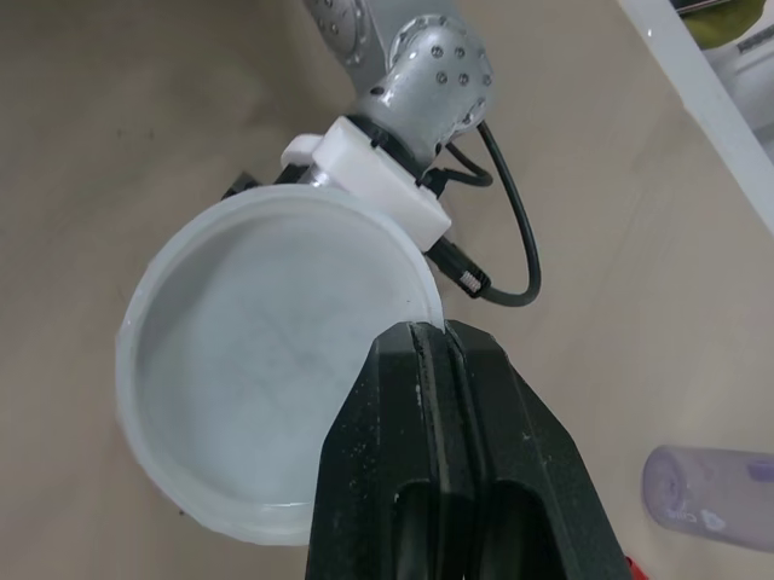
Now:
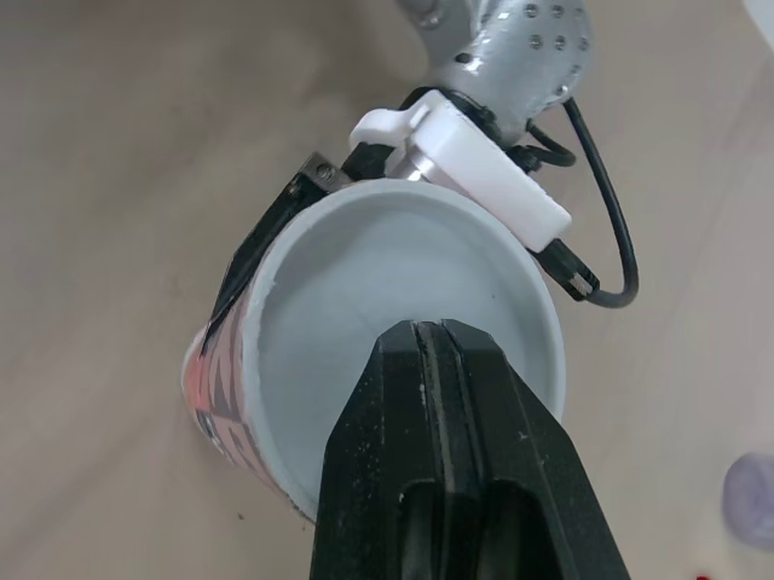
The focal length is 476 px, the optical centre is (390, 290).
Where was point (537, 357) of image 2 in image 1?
hidden
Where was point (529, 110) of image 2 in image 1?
[437, 136]
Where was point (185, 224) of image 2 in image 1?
[132, 240]
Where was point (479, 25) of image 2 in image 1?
[392, 64]
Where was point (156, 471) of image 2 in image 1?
[102, 474]
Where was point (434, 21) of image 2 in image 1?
[357, 60]
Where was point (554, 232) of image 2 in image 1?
[439, 234]
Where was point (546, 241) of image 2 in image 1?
[432, 241]
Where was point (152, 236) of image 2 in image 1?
[100, 251]
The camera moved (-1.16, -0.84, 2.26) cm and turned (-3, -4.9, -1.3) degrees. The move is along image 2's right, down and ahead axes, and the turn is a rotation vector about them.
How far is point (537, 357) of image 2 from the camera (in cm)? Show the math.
Match in image 1: hidden, so can't triangulate
Depth ≈ 10.5 cm
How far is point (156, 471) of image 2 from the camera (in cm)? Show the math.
Match in image 1: (102, 474)
Lens distortion: small
Corrected for the turn = (102, 474) rotated by (3, 4.9, 1.3) degrees = (156, 433)
Disparity in y = 433 − 471 = -38 px
Pixels from centre = 433 − 290 = 143 px
Depth = (focal length × move down − pixels from centre × move ahead) / disparity = (476 × (-0.84) − 143 × 2.26) / (-38) = (-399.84 − 323.18) / (-38) = -723.02 / (-38) = 19.0 cm
